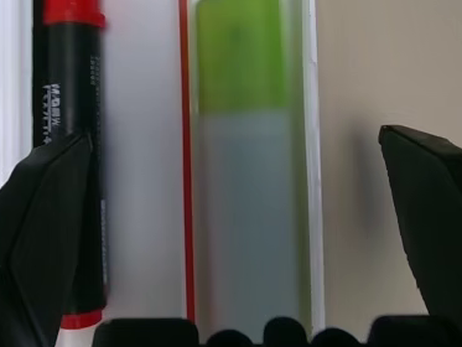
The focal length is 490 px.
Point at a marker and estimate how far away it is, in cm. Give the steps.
Pixel: (73, 21)
Endpoints: (35, 128), (100, 127)
Span in pixels = sqrt((100 - 35)^2 + (128 - 127)^2) = 65 px
Actual span: about 2.0 cm
Distance = focal length * actual span / span in pixels = 490 * 2.0 / 65 = 15.1 cm
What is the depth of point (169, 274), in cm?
14.7
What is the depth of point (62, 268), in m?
0.099
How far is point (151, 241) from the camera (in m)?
0.148
